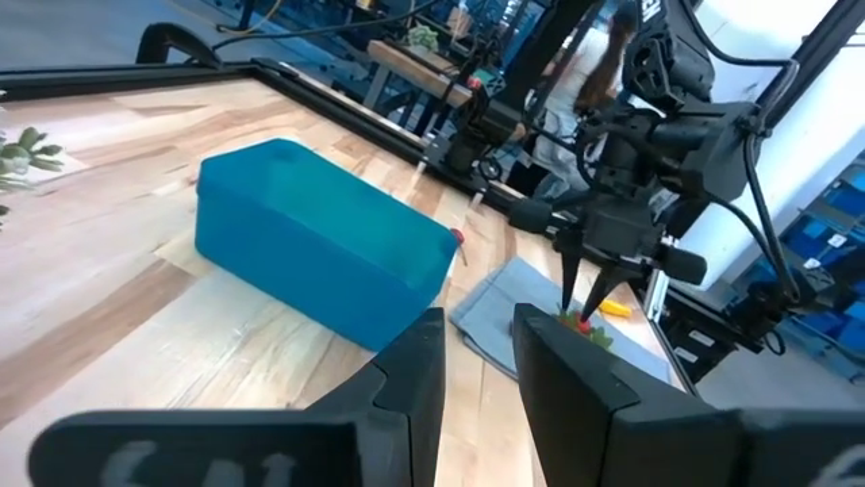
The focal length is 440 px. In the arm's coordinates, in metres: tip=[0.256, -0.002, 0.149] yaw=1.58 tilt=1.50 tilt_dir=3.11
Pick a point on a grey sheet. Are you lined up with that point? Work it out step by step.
Grey sheet: at (515, 284)
Where the gripper would land if lowered vertically: below the image
Offset right in the image: about 0.167 m
Offset up in the image: about 0.367 m
Image right, in the arm's axes = (cos(yaw), sin(yaw)) = (cos(1.58), sin(1.58)) = (-0.009, 1.000)
Image up, in the arm's axes = (-sin(yaw), cos(yaw)) = (-1.000, -0.009)
Move = offset right * image right + offset up * image up = 0.167 * (-0.009, 1.000) + 0.367 * (-1.000, -0.009) = (-0.369, 0.164) m
Target = tip + move = (0.256, -0.002) + (-0.369, 0.164) = (-0.113, 0.162) m
Length of the move = sqrt((-0.369)^2 + 0.164^2) = 0.404 m
Lined up (within 0.02 m)? 0.404 >= 0.02, so no
